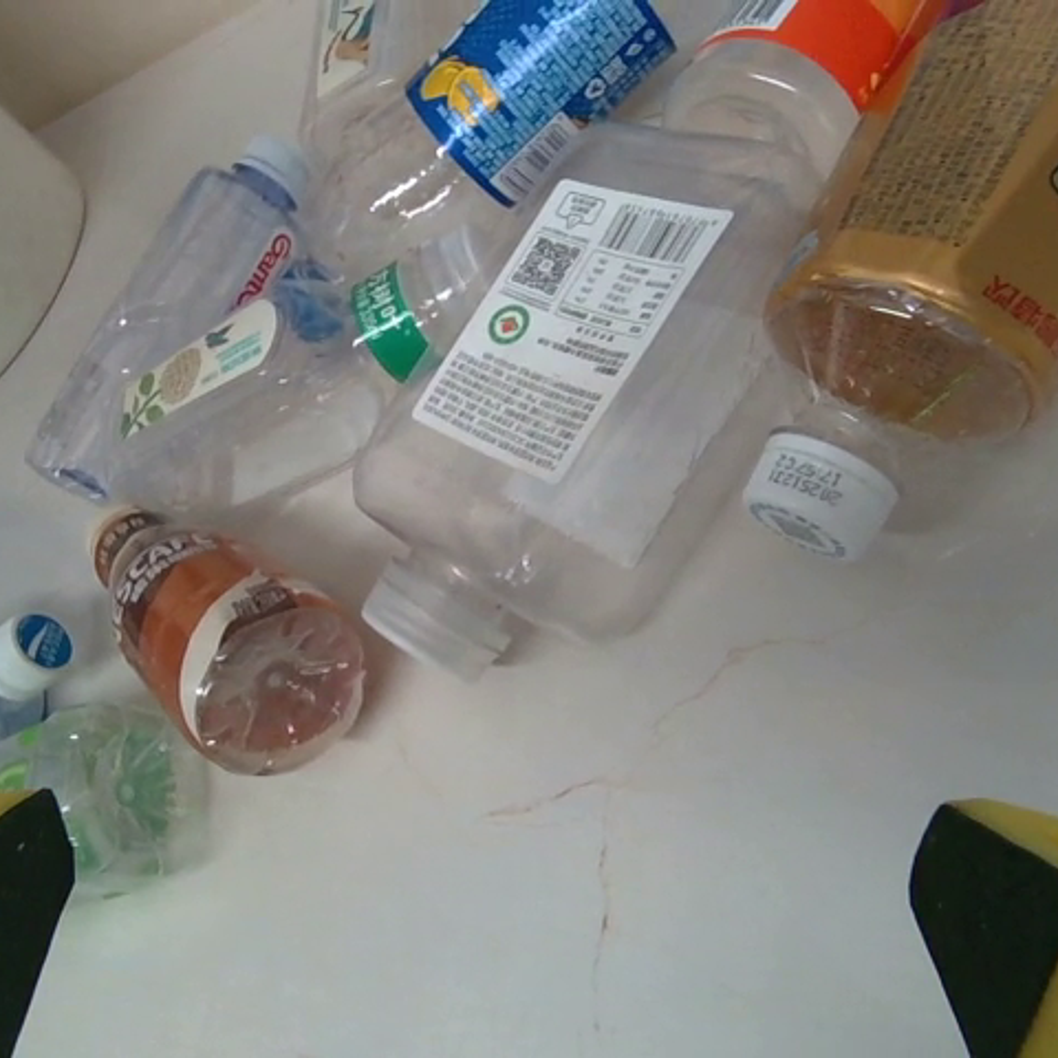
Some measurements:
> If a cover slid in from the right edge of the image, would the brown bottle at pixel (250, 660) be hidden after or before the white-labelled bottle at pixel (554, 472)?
after
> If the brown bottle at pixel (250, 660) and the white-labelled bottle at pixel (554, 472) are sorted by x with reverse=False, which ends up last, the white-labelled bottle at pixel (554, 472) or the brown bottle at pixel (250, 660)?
the white-labelled bottle
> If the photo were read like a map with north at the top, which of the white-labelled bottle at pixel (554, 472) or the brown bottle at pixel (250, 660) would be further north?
the white-labelled bottle
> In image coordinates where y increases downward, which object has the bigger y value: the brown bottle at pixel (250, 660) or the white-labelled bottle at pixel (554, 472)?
the brown bottle
